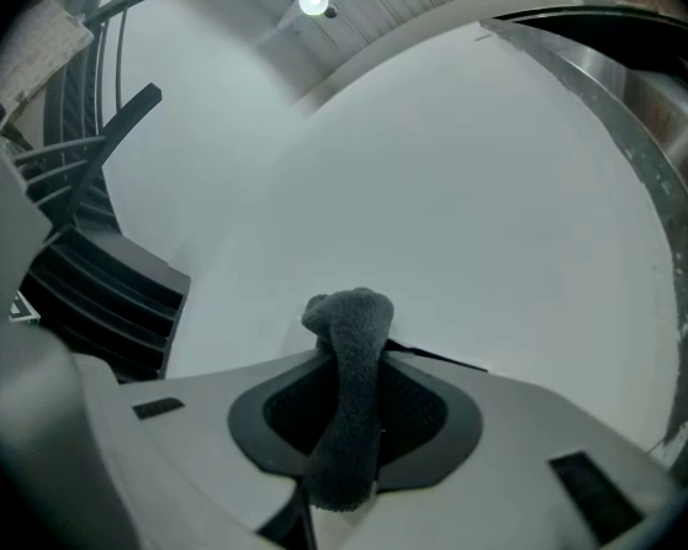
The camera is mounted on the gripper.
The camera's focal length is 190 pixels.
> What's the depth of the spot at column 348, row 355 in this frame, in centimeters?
9.2 centimetres.
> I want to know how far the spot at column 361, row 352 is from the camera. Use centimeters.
9.1 centimetres.
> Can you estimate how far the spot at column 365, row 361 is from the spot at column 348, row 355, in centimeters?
0.9 centimetres.
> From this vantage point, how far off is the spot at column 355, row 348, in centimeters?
9.2 centimetres.
